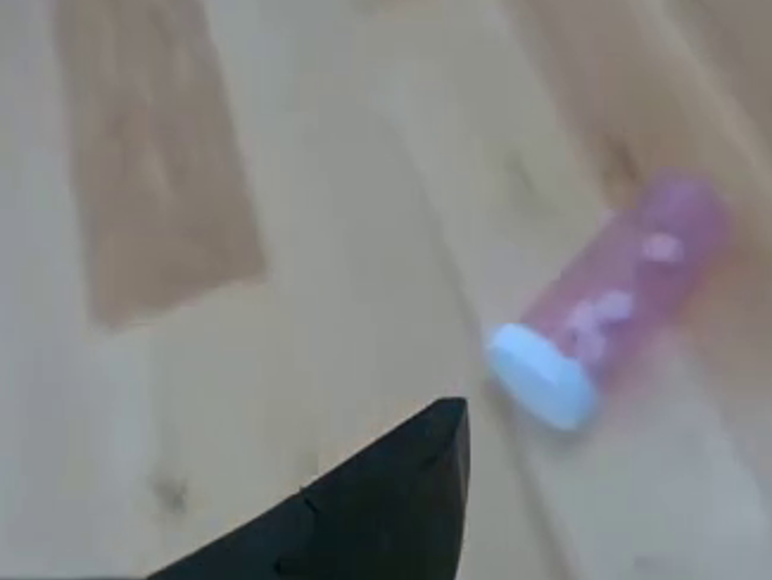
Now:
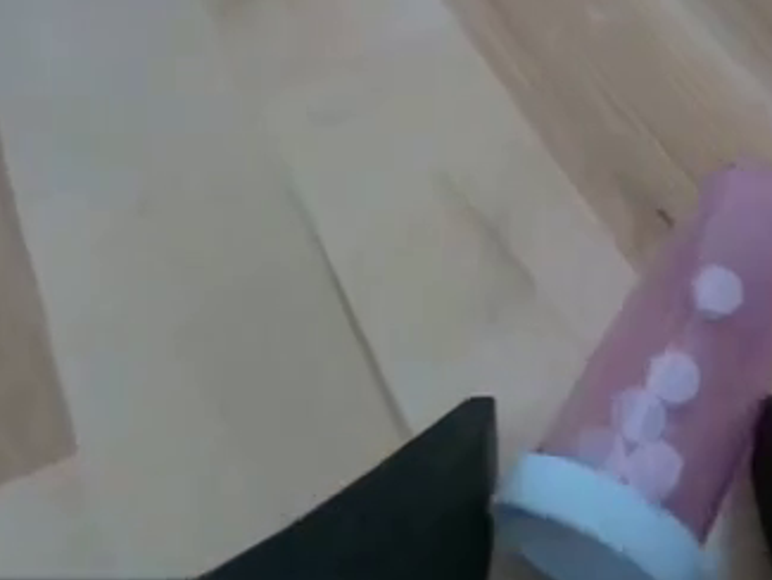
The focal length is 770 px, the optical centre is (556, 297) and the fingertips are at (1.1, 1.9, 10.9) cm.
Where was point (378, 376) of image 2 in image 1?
[442, 247]
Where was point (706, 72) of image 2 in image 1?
[677, 69]
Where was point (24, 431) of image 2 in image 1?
[239, 257]
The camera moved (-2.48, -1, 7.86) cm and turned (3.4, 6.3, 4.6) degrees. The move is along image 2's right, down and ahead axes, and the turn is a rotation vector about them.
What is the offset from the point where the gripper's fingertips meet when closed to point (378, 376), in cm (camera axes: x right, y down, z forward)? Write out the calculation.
In image 1: (442, 247)
Lens distortion: small
Without the rotation = (442, 247) rotated by (-3.4, -6.3, -4.6) degrees = (352, 305)
Disparity in y = 305 − 376 = -71 px
Pixels from centre = 305 − 297 = 8 px
Depth = (focal length × move down − pixels from centre × move ahead) / disparity = (770 × (-1) − 8 × 7.86) / (-71) = (-770 − 62.88) / (-71) = -832.88 / (-71) = 11.7 cm
Right of the camera = (x − centre x) × depth / focal length = (378 − 556) × 11.7 / 770 = -2.7 cm
Down from the camera = (y − centre y) × depth / focal length = (376 − 297) × 11.7 / 770 = 1.2 cm
From the fingertips = (right, down, depth) − fingertips = (-2.7, 1.2, 11.7) − (1.1, 1.9, 10.9) = (-3.8, -0.7, 0.8) cm
Between the fingers? maybe
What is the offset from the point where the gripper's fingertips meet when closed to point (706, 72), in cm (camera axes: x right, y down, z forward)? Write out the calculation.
In image 1: (677, 69)
Lens distortion: small
Without the rotation = (677, 69) rotated by (-3.4, -6.3, -4.6) degrees = (574, 115)
Disparity in x = 574 − 706 = -132 px
Pixels from centre = 574 − 556 = 18 px
Depth = (focal length × move right − pixels from centre × move ahead) / disparity = (770 × (-2.48) − 18 × 7.86) / (-132) = (-1909.6 − 141.48) / (-132) = -2051.08 / (-132) = 15.5 cm
Right of the camera = (x − centre x) × depth / focal length = (706 − 556) × 15.5 / 770 = 3.0 cm
Down from the camera = (y − centre y) × depth / focal length = (72 − 297) × 15.5 / 770 = -4.5 cm
From the fingertips = (right, down, depth) − fingertips = (3.0, -4.5, 15.5) − (1.1, 1.9, 10.9) = (1.9, -6.4, 4.6) cm
Between the fingers? no
